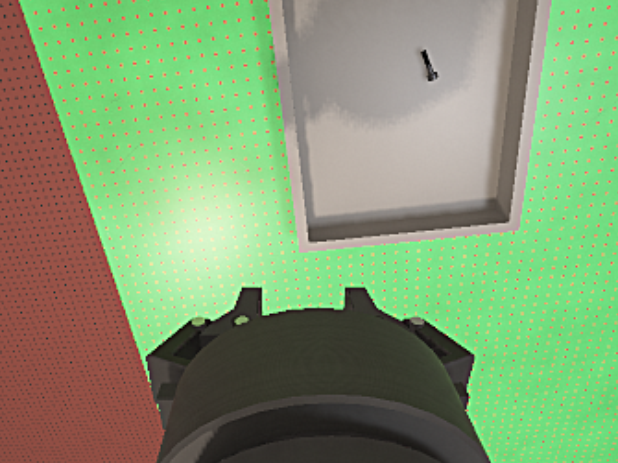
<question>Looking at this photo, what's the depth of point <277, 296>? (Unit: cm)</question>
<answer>30.2cm.</answer>
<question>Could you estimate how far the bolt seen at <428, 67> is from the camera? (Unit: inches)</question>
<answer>8.8in.</answer>
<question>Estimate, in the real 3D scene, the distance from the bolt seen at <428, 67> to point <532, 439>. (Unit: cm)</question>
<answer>35.8cm.</answer>
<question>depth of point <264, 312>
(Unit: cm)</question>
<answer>30.9cm.</answer>
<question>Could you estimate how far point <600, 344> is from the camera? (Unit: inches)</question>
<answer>13.5in.</answer>
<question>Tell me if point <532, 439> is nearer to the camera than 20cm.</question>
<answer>No.</answer>
